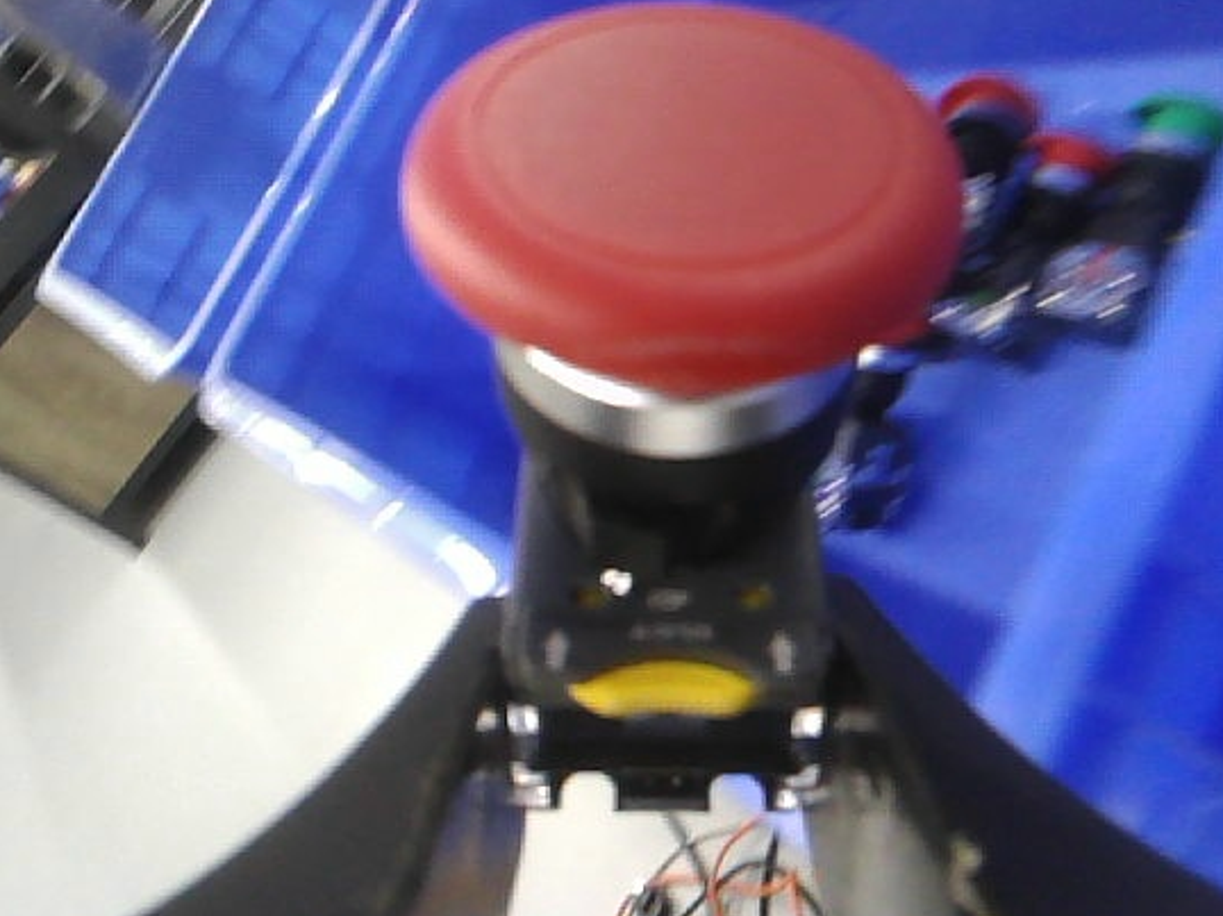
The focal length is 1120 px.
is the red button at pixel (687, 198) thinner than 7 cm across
yes

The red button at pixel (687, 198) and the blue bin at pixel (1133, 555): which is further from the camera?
the blue bin

